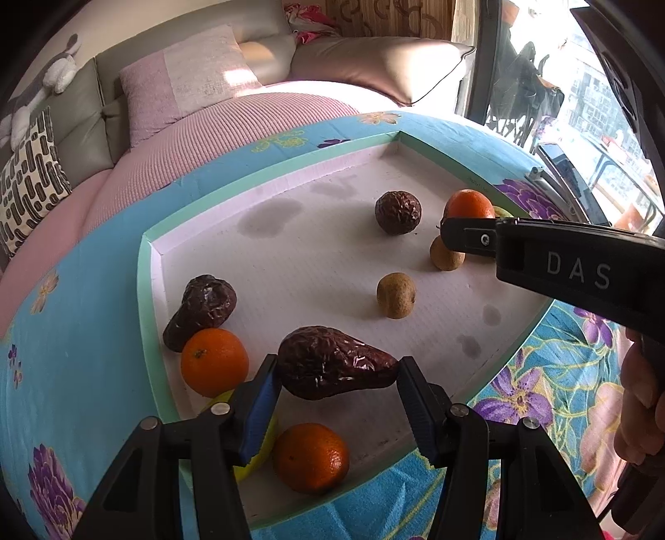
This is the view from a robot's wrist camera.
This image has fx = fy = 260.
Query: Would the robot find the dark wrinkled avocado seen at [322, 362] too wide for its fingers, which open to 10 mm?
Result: Yes
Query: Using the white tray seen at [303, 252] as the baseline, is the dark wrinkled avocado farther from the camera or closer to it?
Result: Closer
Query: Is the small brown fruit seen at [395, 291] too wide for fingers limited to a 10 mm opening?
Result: Yes
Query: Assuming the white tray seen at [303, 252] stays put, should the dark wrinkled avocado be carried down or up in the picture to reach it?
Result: Up
